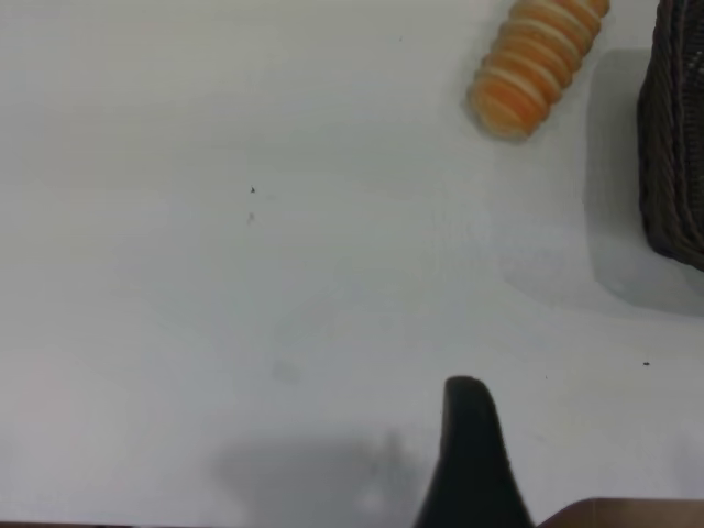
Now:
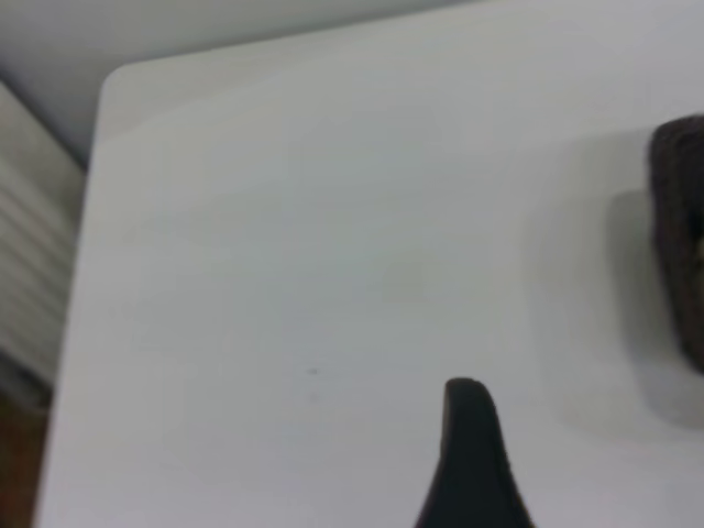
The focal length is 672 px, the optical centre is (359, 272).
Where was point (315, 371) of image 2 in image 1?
[255, 193]
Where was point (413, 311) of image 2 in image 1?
[371, 144]
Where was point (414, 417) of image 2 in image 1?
[355, 256]
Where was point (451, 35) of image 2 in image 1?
out of view
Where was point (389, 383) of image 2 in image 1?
[335, 217]
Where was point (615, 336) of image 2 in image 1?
[578, 201]
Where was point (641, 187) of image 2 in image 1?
[641, 45]
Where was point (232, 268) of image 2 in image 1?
[173, 62]
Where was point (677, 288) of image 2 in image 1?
[658, 159]
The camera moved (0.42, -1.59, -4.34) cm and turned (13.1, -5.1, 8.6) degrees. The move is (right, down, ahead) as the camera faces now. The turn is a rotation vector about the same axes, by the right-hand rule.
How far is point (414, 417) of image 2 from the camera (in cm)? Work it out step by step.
Same point in image 1: (355, 256)
Lens distortion: small
Without the rotation = (355, 256) rotated by (-13.1, 5.1, -8.6) degrees = (425, 408)
Disparity in x = 425 − 414 = 11 px
Pixels from centre = 425 − 359 = 66 px
Depth = (focal length × move right − pixels from centre × move ahead) ÷ disparity = (672 × 0.42 − 66 × (-4.34)) ÷ 11 = (282.24 − (-286.44)) ÷ 11 = 568.68 ÷ 11 = 51.7 cm
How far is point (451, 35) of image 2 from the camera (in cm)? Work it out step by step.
Same point in image 1: out of view, so can't triangulate
Estimated depth ≈ 66.9 cm
